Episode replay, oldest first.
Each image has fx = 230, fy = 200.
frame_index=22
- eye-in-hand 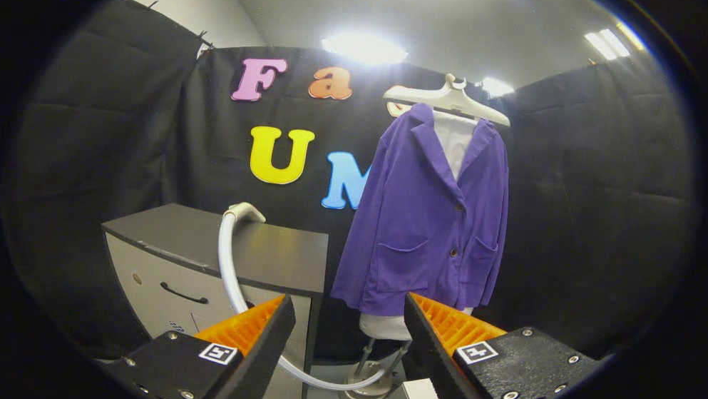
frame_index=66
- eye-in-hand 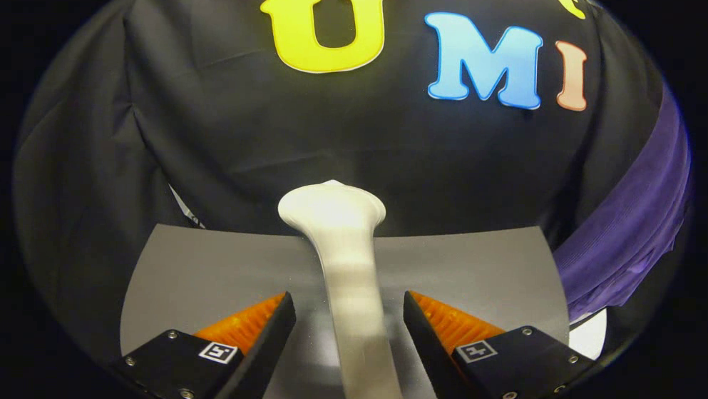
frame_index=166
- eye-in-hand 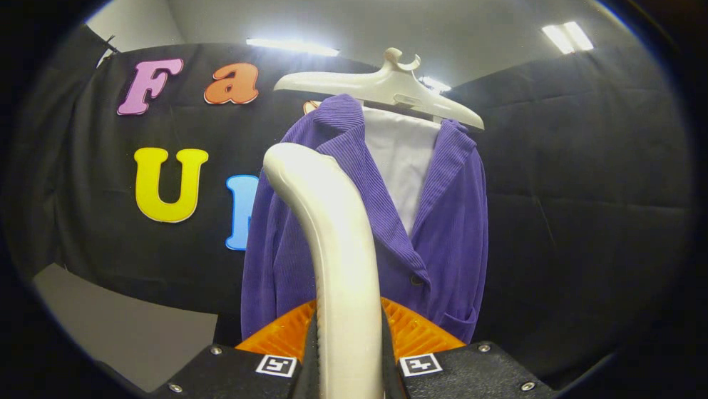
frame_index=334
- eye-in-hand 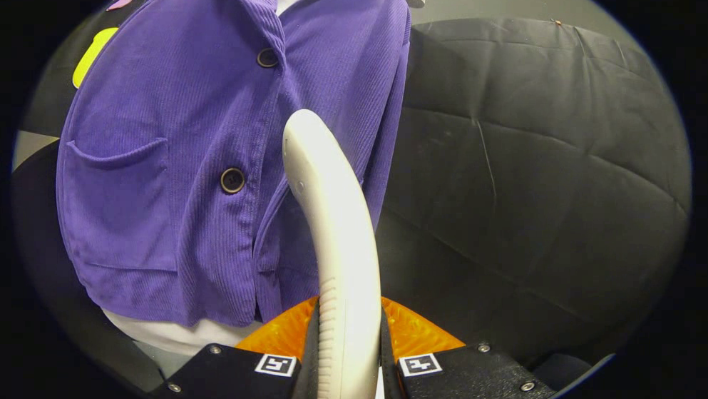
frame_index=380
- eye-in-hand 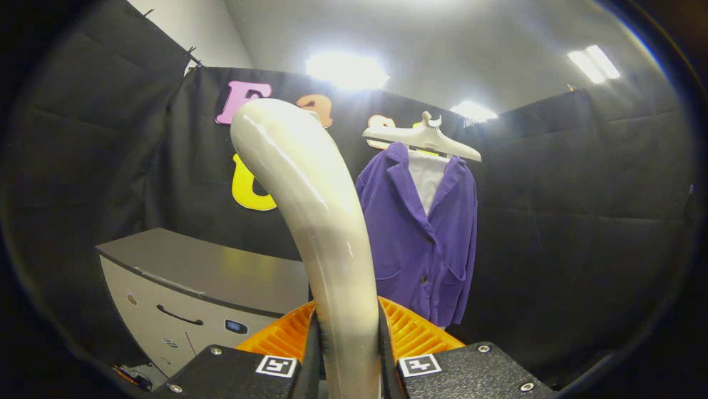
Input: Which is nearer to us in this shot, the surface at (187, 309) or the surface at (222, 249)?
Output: The surface at (187, 309).
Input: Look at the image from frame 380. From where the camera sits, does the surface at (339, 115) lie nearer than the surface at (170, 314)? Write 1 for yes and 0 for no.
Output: 0
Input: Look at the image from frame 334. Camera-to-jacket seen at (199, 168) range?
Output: That's 6.0 inches.
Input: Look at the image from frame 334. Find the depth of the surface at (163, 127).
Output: Around 5.3 inches.
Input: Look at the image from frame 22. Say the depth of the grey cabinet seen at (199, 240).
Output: 16.5 inches from the camera.
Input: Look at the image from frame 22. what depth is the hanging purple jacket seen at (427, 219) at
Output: About 21.3 inches.
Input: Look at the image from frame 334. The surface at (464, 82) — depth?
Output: I'd say 23.1 inches.
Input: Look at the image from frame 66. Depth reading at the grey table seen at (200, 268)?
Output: I'd say 8.8 inches.
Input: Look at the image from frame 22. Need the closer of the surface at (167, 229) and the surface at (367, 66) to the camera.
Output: Going with the surface at (167, 229).
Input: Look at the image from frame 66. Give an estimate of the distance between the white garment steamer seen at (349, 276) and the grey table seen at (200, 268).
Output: About 7.4 inches, straight-line.
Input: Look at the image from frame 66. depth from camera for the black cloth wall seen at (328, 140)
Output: Somewhere near 25.7 inches.
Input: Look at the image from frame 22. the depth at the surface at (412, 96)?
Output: Its depth is about 22.4 inches.
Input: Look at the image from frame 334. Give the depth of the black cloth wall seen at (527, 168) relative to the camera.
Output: 17.2 inches or so.
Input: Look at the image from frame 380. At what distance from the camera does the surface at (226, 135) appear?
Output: 40.6 inches or so.
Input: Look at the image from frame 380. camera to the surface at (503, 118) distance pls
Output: Maybe 41.0 inches.
